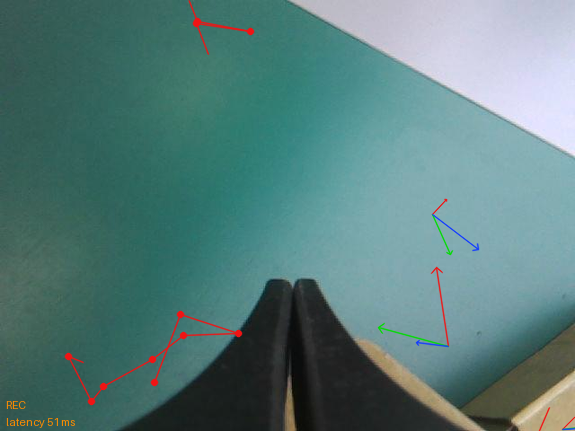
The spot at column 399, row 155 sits 44.3 centimetres from the camera.
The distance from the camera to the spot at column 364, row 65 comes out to 48.3 centimetres.
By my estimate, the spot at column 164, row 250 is 40.5 centimetres from the camera.
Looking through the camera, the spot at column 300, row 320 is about 9.5 centimetres away.
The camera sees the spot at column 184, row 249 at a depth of 40.6 centimetres.
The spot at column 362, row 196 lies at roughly 42.7 centimetres from the camera.
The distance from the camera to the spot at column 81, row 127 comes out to 45.2 centimetres.
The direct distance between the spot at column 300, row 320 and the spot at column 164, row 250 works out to 33.1 centimetres.
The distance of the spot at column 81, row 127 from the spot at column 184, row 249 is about 17.1 centimetres.
